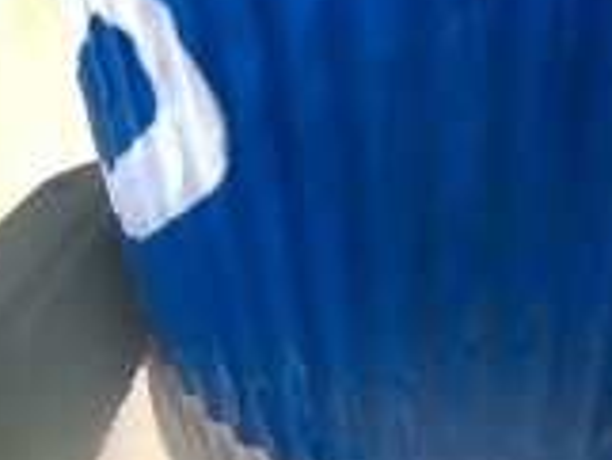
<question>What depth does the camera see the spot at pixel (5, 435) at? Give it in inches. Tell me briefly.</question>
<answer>About 2.7 in from the camera.</answer>
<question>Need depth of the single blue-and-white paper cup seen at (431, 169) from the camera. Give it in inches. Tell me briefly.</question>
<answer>2.0 in from the camera.</answer>
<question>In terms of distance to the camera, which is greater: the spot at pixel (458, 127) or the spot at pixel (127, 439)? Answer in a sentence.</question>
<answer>The spot at pixel (127, 439) is the farther one.</answer>
